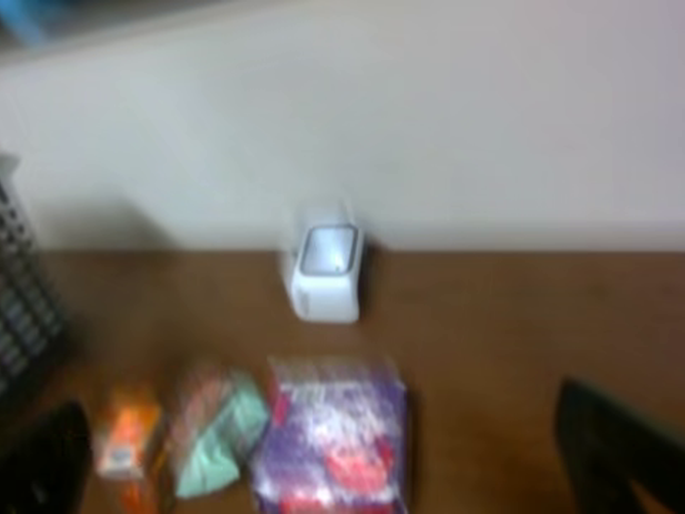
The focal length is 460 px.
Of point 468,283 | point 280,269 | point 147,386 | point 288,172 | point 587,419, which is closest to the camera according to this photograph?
point 587,419

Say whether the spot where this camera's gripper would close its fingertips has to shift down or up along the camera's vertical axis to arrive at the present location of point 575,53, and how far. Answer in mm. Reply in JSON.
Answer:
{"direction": "up", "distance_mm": 257}

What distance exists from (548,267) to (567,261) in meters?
0.026

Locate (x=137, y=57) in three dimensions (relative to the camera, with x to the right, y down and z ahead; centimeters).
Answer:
(-29.4, -28.5, 63.9)

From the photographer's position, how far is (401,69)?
0.569 meters

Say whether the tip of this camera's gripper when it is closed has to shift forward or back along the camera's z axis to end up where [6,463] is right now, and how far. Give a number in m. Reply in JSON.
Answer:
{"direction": "back", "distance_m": 0.028}

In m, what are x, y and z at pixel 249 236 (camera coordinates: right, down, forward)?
(-0.160, -0.035, 0.777)

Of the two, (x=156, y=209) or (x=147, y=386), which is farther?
(x=156, y=209)

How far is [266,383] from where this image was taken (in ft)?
1.797

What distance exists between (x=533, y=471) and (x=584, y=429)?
38.4 centimetres

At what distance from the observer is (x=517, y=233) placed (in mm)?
659

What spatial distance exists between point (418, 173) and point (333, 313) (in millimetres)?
224

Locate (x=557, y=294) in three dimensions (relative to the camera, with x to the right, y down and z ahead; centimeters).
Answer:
(26.3, 4.6, 58.9)

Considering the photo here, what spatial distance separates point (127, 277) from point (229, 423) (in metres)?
0.462

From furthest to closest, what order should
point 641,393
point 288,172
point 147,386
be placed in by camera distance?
point 288,172, point 147,386, point 641,393

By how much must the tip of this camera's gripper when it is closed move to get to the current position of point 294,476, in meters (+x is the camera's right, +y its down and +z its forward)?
(-0.033, 0.148, 0.288)

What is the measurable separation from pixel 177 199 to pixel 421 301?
1.448 ft

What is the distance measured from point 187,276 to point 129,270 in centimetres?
13.6

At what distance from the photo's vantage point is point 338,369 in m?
0.549

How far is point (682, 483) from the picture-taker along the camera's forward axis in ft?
0.217

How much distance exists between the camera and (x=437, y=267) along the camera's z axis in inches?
26.56

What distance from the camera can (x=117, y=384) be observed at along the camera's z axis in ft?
1.922

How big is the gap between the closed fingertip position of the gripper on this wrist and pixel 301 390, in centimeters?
37.7

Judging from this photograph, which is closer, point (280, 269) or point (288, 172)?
point (288, 172)

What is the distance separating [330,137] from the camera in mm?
641

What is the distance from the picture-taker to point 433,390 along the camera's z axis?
503 millimetres
